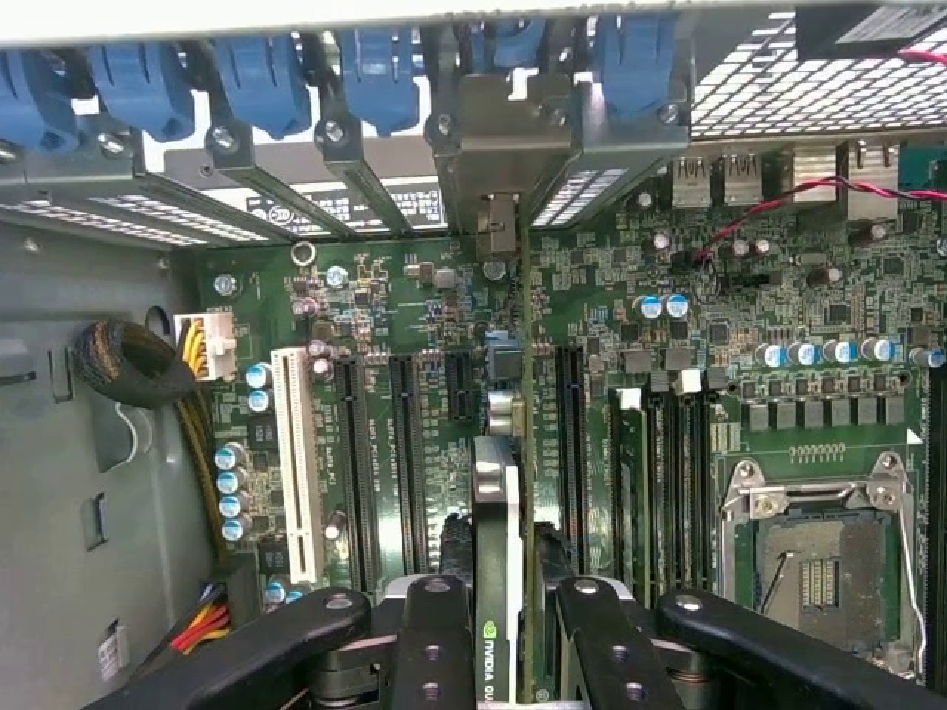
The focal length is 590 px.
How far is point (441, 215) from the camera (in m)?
0.199
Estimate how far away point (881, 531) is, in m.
0.225
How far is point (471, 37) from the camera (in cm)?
9.7
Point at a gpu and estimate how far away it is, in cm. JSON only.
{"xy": [499, 490], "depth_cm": 13.8}
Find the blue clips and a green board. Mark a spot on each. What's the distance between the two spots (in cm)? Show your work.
Blue clips: at (378, 76), depth ≈ 9.3 cm
Green board: at (710, 296), depth ≈ 21.8 cm
Gap across the image ≈ 10.7 cm
Depth gap = 21.8 − 9.3 = 12.5 cm
Distance = √(gap across the image² + depth gap²) = √(10.7² + 12.5²) = 16.5 cm
